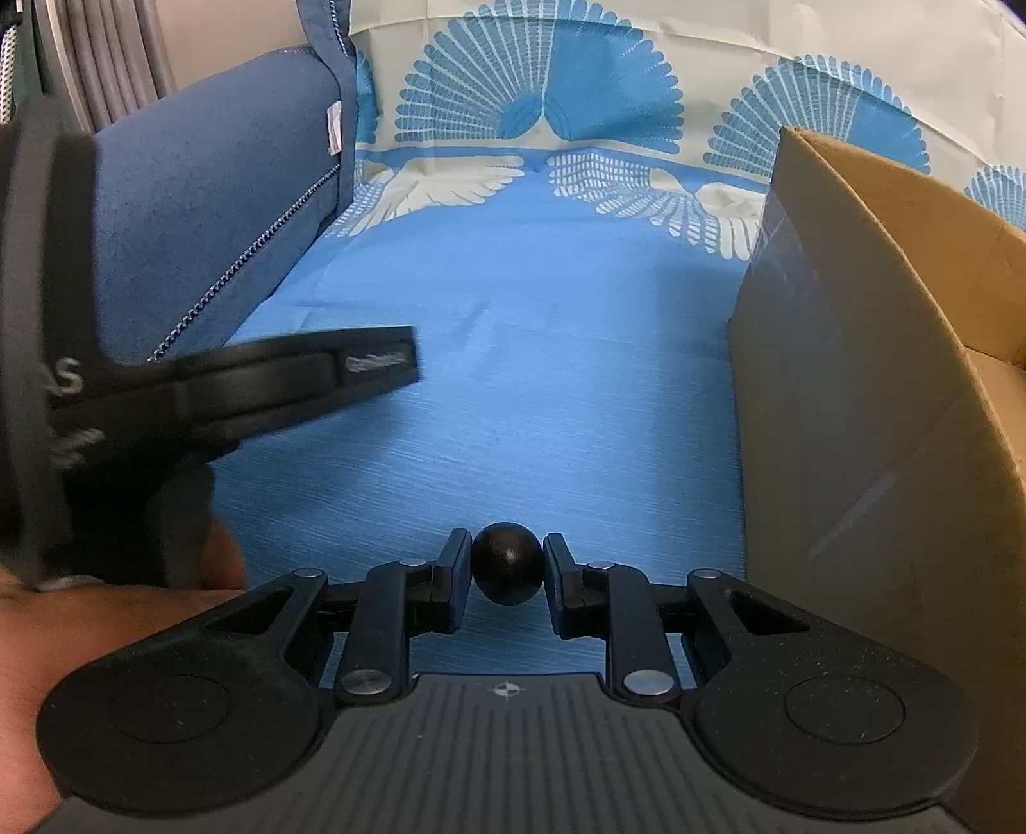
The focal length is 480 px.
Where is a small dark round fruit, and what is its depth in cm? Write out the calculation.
Location: (507, 560)
Edges: (507, 522), (507, 605)
Apparent size = 605 − 522 = 83 px
Real size ≈ 2.4 cm
Depth = focal length × real size / apparent size = 480 × 2.4 / 83 = 13.9 cm
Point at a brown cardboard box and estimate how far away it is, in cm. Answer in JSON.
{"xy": [878, 325], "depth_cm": 10.6}
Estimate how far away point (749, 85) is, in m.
0.31
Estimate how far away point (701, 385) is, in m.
0.24
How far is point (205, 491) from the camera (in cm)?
11.2
